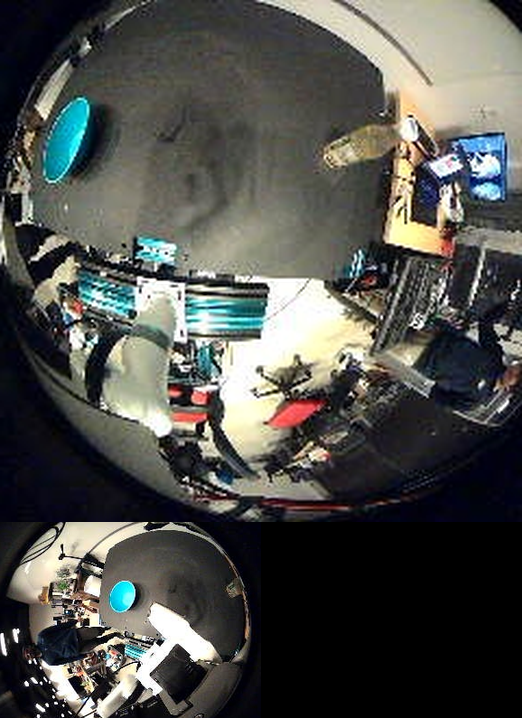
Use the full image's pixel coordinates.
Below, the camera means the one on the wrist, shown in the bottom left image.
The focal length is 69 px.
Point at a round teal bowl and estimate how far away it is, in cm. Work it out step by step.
Position in the image: (122, 596)
Edges: (108, 596), (136, 596)
Size in pixels = 136 - 108 = 28 px
Actual size: about 16.2 cm
Depth = focal length * actual size / size in pixels = 69 * 16.2 / 28 = 39.9 cm
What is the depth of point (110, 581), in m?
0.491
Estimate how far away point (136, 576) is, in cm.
36.1
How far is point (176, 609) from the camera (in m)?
0.268
